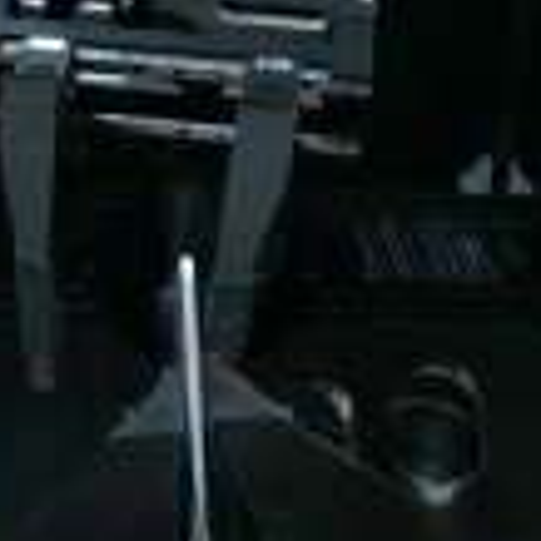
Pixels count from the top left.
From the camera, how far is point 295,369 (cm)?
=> 58.4 cm.
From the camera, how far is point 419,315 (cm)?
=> 65.2 cm.
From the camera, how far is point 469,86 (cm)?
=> 82.7 cm.
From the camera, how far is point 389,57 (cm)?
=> 80.2 cm.
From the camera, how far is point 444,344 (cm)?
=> 62.4 cm.
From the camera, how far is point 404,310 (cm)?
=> 65.2 cm.
